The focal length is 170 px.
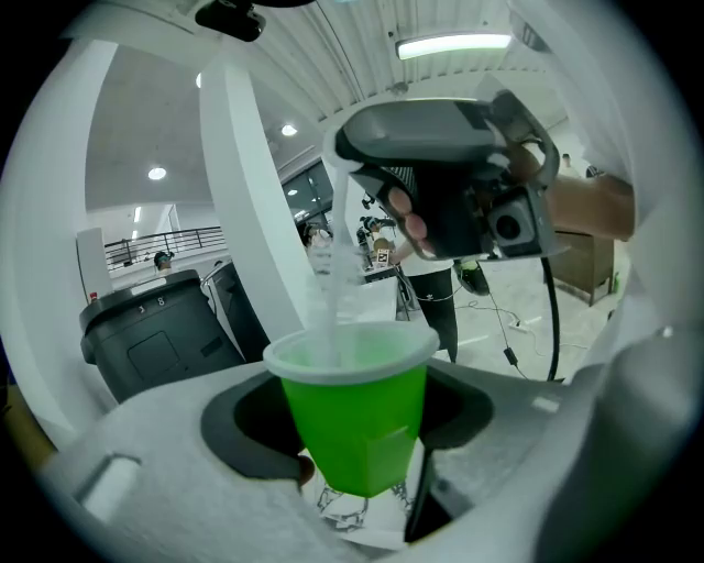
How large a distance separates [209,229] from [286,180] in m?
2.752

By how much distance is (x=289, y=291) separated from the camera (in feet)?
1.887

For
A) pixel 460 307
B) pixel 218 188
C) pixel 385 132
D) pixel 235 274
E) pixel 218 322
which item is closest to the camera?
pixel 385 132

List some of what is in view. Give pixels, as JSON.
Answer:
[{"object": "pale translucent brush handle", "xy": [327, 298]}, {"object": "cup", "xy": [352, 419]}]

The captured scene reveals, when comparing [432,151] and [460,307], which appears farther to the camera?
[460,307]

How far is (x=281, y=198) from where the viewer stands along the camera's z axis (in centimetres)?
63.4

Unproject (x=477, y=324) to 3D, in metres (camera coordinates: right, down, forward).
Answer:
(1.490, 0.538, 1.673)

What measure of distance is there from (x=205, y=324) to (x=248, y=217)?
47.0 cm

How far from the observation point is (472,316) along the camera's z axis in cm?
185.0

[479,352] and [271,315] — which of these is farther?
[479,352]

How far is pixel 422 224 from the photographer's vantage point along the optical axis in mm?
99

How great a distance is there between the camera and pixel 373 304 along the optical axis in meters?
1.061

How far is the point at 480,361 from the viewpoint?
49.60 inches

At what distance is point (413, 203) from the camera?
96 mm

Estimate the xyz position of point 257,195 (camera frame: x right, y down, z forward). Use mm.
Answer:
(-345, -310, 521)

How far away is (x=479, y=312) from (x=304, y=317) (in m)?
2.223

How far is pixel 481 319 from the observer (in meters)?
1.722

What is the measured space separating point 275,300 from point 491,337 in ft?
6.669
